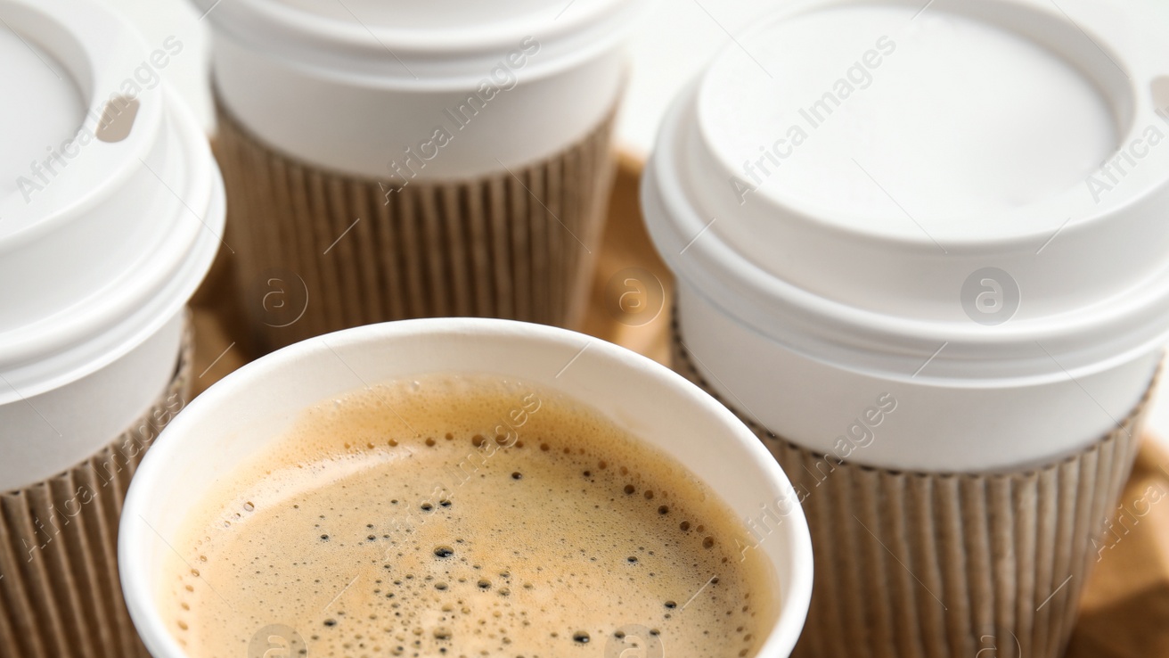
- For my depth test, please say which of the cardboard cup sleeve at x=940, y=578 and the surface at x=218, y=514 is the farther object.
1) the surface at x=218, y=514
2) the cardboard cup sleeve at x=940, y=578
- 2
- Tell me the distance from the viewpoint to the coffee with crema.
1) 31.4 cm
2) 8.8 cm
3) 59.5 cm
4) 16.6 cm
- 1
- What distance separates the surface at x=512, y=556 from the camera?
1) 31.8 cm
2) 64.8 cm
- 1
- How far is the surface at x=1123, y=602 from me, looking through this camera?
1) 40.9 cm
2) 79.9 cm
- 1
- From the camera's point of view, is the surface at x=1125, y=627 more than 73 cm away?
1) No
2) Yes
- 1
